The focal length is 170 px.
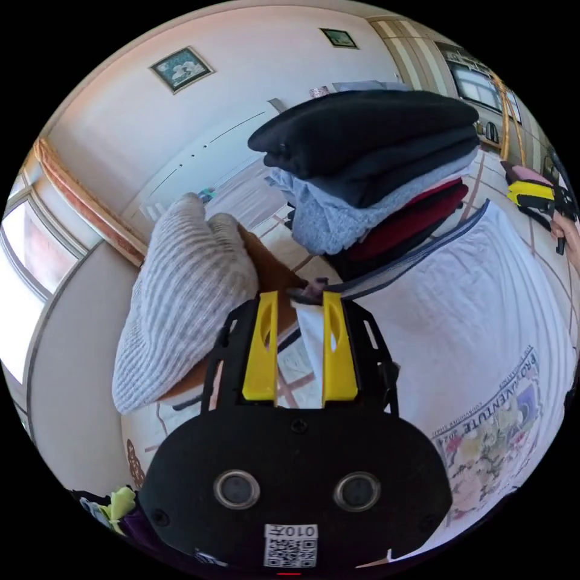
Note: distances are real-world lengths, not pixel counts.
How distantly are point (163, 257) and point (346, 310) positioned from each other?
13.3 centimetres

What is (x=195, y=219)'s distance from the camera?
119mm

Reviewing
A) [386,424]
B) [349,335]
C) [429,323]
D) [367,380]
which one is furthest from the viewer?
[429,323]

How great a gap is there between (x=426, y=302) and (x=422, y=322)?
1.16 inches

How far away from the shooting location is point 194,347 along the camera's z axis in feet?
0.429

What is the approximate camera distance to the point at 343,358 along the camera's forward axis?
74 mm

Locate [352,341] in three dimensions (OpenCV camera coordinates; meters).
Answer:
(0.030, 0.023, 0.081)

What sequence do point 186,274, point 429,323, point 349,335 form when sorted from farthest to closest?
1. point 429,323
2. point 186,274
3. point 349,335

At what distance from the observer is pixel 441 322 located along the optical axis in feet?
0.520

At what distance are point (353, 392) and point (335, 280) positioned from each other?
21.7cm

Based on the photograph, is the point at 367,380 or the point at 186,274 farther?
the point at 186,274

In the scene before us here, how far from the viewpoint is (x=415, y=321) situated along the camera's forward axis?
17.7 centimetres

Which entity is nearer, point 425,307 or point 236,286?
point 236,286

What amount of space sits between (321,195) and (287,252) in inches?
6.85

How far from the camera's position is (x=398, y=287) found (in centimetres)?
21.3

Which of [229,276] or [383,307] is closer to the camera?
[229,276]

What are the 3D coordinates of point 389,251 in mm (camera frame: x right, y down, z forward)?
(133, -61, 206)

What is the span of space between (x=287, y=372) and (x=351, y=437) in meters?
0.190

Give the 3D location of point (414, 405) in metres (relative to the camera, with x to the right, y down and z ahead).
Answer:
(0.132, 0.118, 0.132)

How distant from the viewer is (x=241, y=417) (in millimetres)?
48

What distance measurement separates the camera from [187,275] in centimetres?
11.1

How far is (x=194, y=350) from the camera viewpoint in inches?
5.21

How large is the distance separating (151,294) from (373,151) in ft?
0.729
